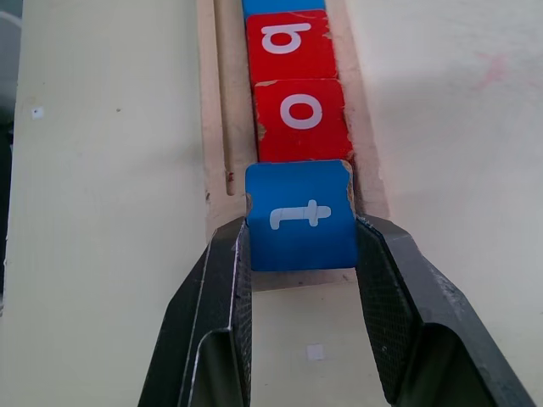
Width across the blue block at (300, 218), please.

roughly 0.030m

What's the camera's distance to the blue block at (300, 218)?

roughly 0.093m

